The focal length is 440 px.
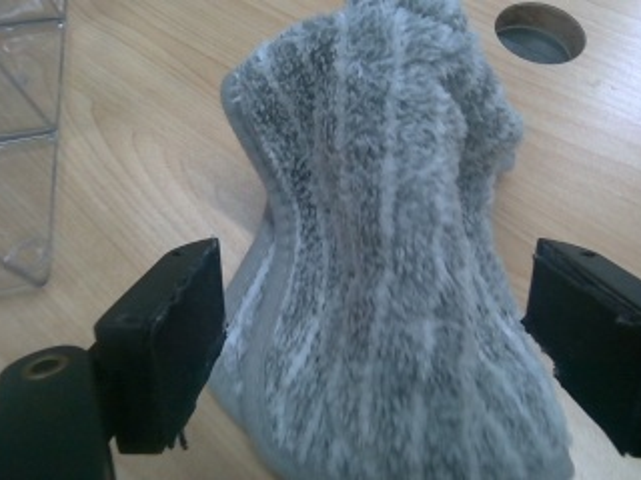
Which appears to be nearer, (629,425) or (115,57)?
(629,425)

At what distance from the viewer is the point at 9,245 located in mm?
186

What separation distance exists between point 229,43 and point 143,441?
8.58 inches

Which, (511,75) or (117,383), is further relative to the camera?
(511,75)

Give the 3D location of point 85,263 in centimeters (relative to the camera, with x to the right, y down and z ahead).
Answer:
(-9.6, 0.9, 18.2)

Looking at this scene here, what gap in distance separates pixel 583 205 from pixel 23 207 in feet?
0.811

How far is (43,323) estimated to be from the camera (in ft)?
0.561

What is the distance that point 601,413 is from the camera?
7.3 centimetres

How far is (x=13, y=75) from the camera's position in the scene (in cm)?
22.8

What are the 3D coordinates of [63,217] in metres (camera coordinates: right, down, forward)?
(-0.111, -0.010, 0.191)

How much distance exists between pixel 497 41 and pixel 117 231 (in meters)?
0.217

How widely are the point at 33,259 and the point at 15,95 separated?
9.6 cm

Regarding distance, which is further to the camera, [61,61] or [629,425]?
[61,61]

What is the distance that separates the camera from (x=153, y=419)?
0.223 ft

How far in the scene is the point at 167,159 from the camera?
8.00 inches

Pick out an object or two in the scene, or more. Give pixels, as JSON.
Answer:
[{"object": "sock", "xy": [385, 201]}]

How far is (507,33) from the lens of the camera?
0.802 ft

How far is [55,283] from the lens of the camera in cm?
17.8
